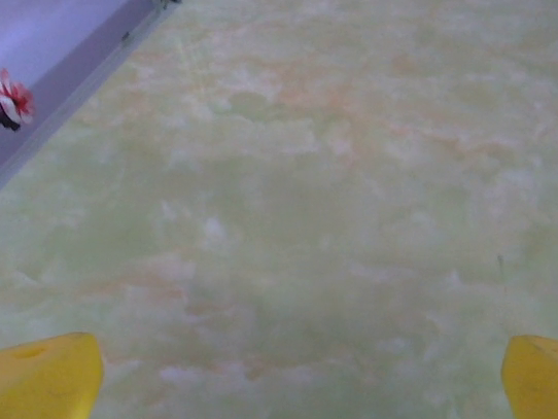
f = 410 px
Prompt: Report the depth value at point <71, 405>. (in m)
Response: The camera sees point <71, 405> at a depth of 0.087 meters.

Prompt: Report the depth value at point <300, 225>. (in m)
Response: The camera sees point <300, 225> at a depth of 0.202 meters.

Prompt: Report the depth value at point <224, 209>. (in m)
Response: The camera sees point <224, 209> at a depth of 0.212 meters.

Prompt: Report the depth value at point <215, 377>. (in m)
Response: The camera sees point <215, 377> at a depth of 0.160 meters.

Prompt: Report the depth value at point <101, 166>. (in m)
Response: The camera sees point <101, 166> at a depth of 0.241 meters.

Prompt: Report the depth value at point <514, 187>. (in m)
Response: The camera sees point <514, 187> at a depth of 0.204 meters.

